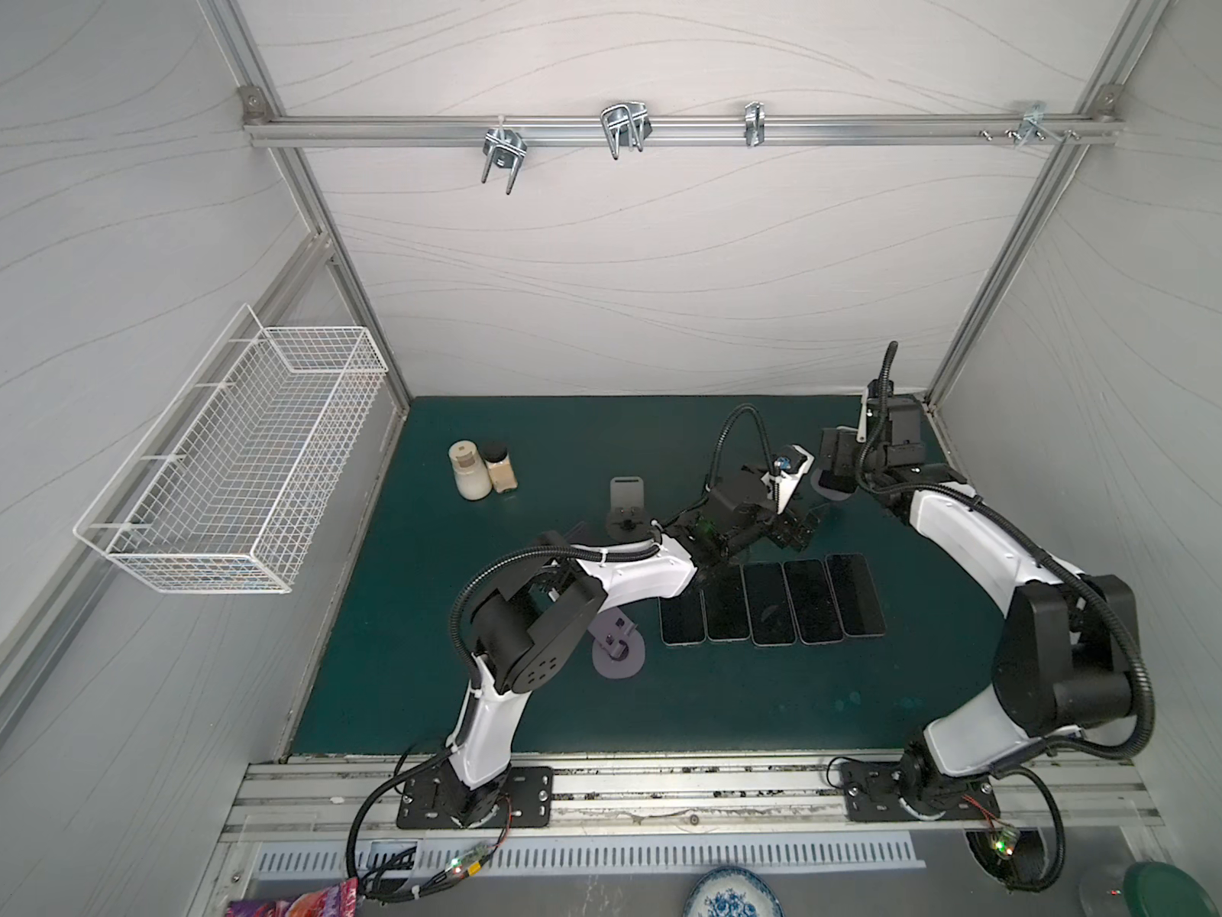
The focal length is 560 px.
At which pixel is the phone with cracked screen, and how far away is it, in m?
(809, 584), 0.953 m
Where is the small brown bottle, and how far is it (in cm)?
(498, 461), 101.6 cm
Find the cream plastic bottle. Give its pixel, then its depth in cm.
(473, 481), 105.3 cm
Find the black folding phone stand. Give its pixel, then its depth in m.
(720, 497), 0.685 m
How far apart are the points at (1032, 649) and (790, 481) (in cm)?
33.4
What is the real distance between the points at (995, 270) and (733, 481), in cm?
71.8
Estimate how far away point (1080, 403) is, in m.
0.87
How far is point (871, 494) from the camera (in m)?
0.70
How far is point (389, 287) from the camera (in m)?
1.05
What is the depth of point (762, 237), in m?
0.97
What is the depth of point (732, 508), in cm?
67.3
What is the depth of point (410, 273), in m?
1.03
